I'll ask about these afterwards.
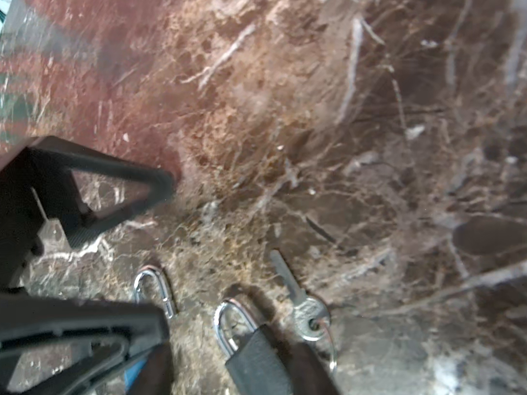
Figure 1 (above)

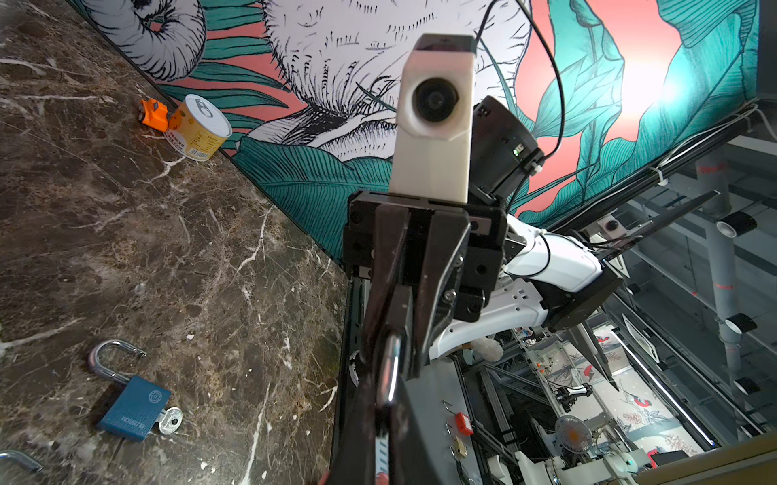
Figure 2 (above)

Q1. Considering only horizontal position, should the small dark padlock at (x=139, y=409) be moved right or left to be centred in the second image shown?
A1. right

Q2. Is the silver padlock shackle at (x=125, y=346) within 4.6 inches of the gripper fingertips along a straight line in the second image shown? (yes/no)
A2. no

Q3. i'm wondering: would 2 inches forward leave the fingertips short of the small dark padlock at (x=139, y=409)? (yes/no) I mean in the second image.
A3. yes

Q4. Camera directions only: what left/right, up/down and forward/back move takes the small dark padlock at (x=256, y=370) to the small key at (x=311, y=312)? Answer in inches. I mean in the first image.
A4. 0.9 inches right, 1.1 inches up and 0.2 inches back

